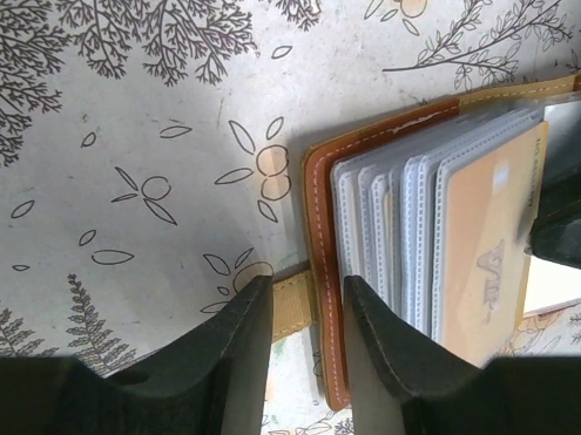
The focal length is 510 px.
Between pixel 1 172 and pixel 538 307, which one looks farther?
pixel 538 307

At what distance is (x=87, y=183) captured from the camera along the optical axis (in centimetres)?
11.9

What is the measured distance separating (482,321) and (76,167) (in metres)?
0.139

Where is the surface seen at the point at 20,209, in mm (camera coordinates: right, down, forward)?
(-60, -2, 115)

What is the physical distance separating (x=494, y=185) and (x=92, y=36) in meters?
0.115

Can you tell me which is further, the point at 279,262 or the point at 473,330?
the point at 473,330

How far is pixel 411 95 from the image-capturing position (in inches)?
5.83

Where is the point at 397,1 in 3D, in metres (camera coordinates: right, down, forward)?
(0.029, -0.058, 0.134)

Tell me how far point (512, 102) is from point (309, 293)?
3.56 inches

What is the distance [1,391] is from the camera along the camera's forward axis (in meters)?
0.033

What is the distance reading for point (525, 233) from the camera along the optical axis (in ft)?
0.563

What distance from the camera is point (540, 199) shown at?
0.556 ft

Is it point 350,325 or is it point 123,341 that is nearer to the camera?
point 350,325

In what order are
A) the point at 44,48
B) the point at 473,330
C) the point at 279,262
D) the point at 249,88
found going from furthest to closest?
the point at 473,330, the point at 279,262, the point at 249,88, the point at 44,48

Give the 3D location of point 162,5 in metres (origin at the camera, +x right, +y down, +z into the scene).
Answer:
(-0.028, -0.046, 0.111)

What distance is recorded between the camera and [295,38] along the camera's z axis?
0.414 feet

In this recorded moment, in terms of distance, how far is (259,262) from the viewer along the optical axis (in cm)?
14.9

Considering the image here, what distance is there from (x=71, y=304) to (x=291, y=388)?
83mm

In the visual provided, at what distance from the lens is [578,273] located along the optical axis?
20.5cm

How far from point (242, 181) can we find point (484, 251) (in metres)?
0.081

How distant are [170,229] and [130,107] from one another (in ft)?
0.108

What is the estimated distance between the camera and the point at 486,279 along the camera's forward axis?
0.543ft

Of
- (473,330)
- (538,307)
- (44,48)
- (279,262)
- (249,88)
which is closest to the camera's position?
(44,48)
